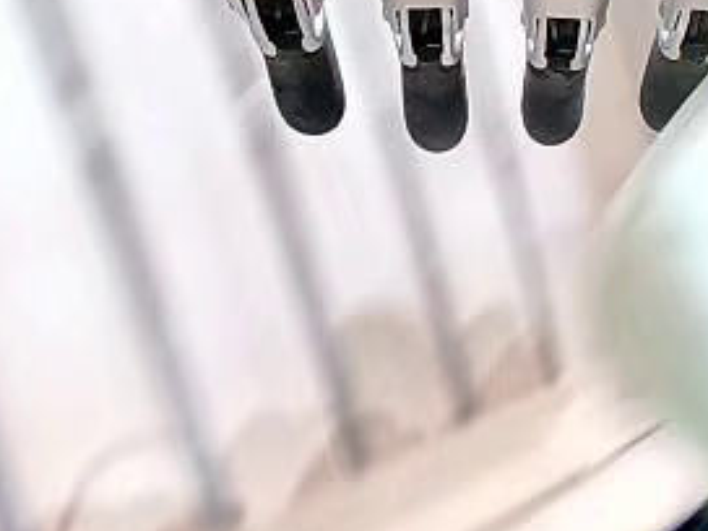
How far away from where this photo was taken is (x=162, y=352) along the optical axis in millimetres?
390

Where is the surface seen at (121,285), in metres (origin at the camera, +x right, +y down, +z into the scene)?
(-0.099, 0.010, 0.386)

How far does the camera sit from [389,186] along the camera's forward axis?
466mm

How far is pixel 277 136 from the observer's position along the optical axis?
436 millimetres

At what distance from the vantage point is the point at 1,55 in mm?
378

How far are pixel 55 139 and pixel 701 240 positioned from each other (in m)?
0.301

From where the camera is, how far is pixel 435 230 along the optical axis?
480mm

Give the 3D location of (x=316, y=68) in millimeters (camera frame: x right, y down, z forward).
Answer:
(-6, -36, 157)

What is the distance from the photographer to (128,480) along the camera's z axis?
1.220 ft

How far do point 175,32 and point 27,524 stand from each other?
0.746ft

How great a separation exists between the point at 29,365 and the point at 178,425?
0.213 feet

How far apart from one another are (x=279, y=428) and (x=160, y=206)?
11.8 cm

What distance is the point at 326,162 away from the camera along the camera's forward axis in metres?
0.448

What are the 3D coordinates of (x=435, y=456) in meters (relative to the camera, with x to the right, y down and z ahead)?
(0.045, 0.105, 0.441)

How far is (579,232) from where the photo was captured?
543mm

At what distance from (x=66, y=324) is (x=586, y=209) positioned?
331mm

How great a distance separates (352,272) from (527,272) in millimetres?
129

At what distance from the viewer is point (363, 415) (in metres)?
0.436
